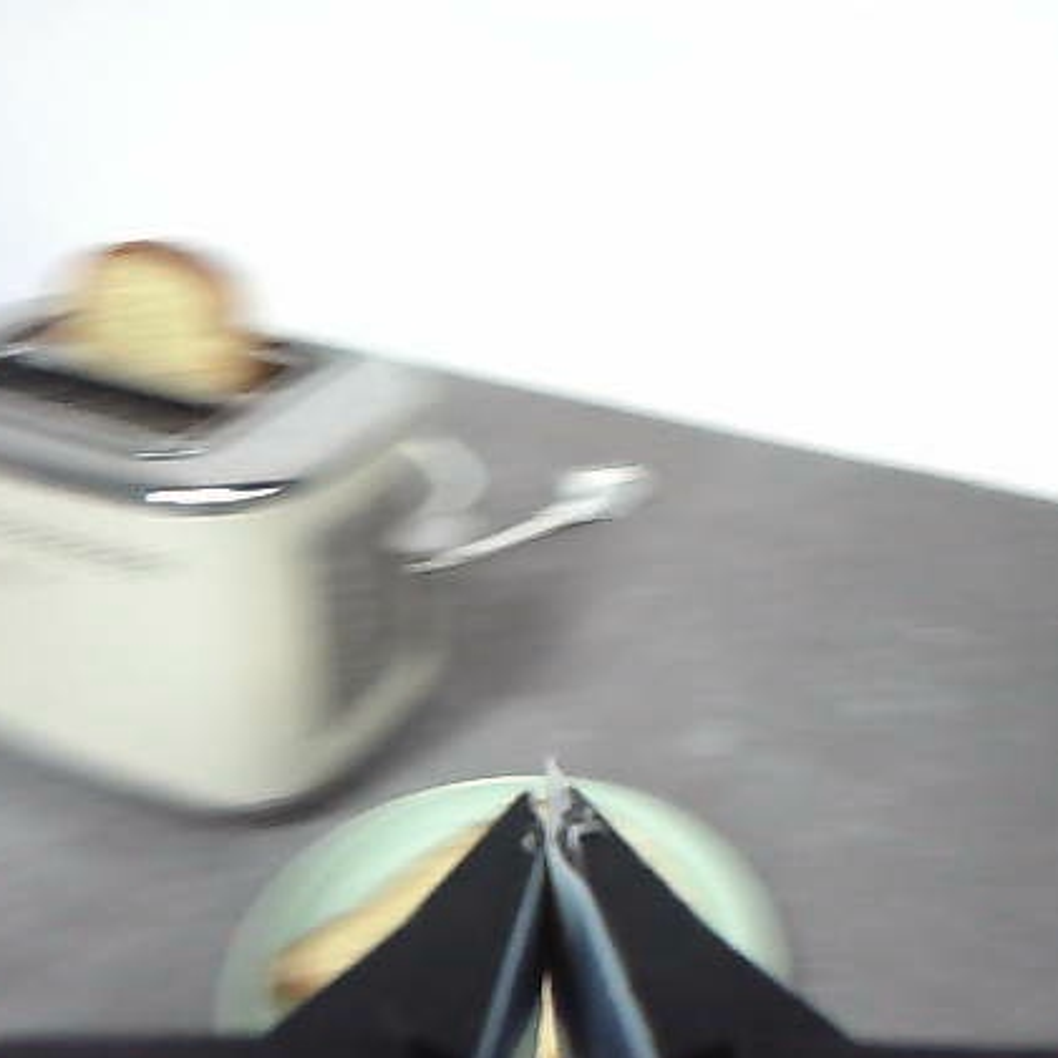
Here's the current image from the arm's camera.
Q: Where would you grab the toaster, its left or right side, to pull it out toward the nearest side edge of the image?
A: left
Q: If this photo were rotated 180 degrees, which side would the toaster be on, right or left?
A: right
